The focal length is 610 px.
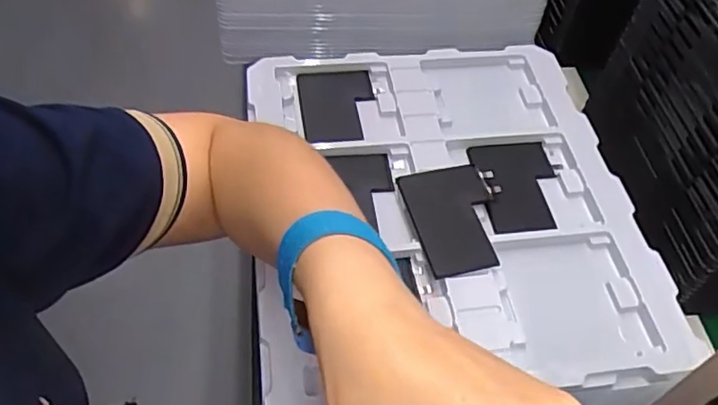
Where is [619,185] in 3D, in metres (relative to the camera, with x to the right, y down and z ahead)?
(0.200, -0.013, 0.465)

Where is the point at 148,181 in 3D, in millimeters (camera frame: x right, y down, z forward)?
(-115, -11, 331)

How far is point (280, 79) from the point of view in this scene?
1.751 ft

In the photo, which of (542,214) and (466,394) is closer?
(466,394)

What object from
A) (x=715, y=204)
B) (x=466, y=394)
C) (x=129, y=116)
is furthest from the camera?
(x=715, y=204)

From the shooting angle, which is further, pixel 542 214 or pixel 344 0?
pixel 344 0

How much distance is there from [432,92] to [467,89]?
0.034 m

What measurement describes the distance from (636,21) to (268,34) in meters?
0.325

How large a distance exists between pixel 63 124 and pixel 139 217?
0.060m

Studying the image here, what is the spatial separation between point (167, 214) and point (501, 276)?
0.227m

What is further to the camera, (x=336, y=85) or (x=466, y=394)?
(x=336, y=85)

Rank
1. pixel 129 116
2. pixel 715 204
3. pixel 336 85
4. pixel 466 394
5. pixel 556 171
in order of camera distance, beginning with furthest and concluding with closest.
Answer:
pixel 336 85 > pixel 556 171 > pixel 715 204 > pixel 129 116 > pixel 466 394

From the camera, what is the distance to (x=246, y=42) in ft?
1.939

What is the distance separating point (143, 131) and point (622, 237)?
33.4 cm

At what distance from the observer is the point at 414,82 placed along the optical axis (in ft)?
1.751

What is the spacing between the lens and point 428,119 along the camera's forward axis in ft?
1.651

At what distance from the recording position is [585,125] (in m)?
0.508

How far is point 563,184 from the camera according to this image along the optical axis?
0.474 metres

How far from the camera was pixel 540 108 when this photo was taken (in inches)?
20.65

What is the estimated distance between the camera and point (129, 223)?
0.322m

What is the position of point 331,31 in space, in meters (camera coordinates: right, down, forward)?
(-0.026, -0.164, 0.582)

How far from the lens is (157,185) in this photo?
334mm

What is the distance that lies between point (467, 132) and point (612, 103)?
0.152 metres
